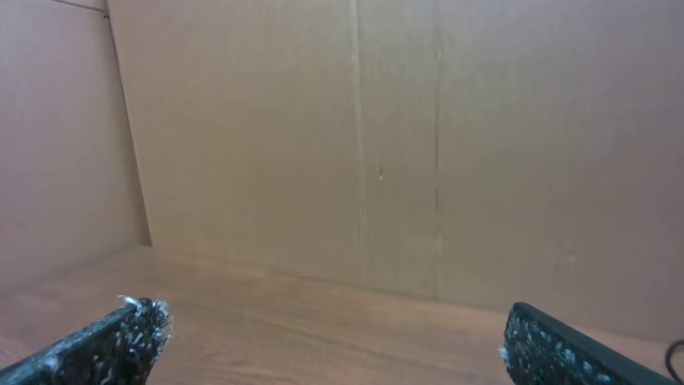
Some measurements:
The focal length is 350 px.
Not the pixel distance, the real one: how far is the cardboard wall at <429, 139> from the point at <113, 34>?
Roughly 87 centimeters
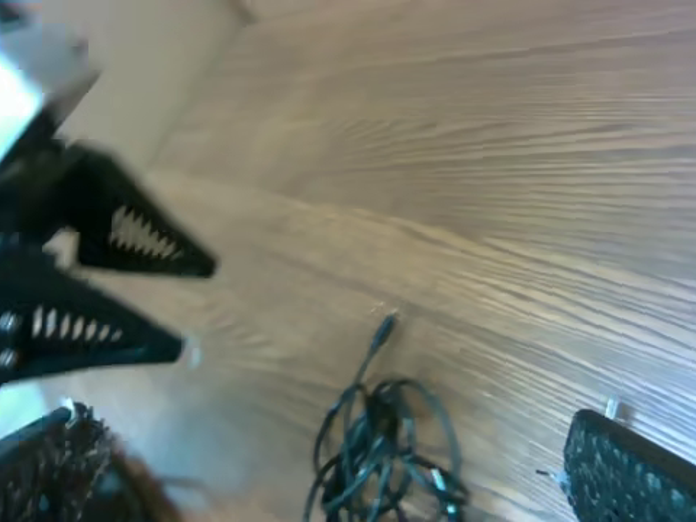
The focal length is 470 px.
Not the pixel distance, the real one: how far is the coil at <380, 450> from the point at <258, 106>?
Roughly 60 centimeters
